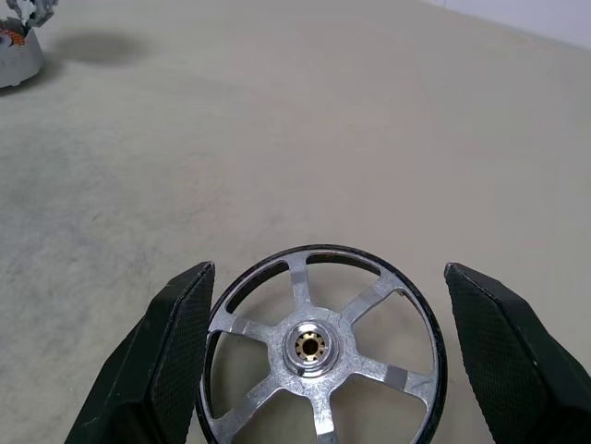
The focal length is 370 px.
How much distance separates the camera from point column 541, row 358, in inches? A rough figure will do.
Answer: 3 in
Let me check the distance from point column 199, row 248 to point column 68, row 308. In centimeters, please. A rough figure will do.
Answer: 6 cm
